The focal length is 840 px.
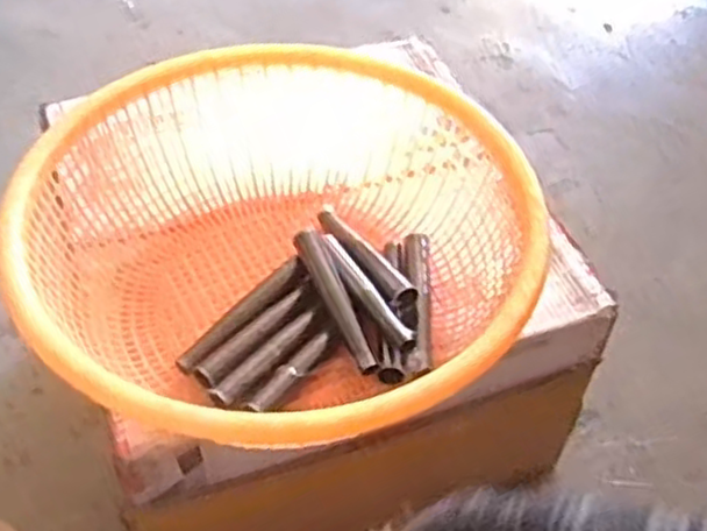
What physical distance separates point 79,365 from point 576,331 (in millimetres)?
435

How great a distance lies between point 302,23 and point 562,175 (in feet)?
1.80

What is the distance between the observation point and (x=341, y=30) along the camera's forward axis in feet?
4.85

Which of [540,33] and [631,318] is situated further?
[540,33]

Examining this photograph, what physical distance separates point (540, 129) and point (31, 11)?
0.90 metres

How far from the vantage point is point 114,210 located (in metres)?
0.75

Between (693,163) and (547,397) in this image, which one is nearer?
(547,397)

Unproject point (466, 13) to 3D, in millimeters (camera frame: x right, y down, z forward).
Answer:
(211, -468, 1551)

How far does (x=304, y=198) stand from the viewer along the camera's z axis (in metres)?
0.82

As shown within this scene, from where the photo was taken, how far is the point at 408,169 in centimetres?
79.9

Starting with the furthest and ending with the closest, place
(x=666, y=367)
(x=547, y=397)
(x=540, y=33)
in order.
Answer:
(x=540, y=33), (x=666, y=367), (x=547, y=397)

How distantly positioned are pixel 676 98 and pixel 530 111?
276 millimetres

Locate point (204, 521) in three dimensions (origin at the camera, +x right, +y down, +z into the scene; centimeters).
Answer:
(-15.2, 25.9, 85.2)

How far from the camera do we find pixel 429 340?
701 mm

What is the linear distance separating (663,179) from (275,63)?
75.5 cm

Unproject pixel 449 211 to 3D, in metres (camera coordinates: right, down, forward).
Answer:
(0.088, -0.049, 0.762)

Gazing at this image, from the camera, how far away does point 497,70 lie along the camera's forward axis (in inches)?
55.87

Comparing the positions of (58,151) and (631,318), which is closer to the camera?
(58,151)

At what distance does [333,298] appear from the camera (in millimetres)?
691

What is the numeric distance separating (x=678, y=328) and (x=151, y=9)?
1.09m

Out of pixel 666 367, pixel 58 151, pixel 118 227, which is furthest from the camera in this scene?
pixel 666 367

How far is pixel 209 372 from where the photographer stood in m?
0.65

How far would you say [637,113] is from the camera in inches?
54.90
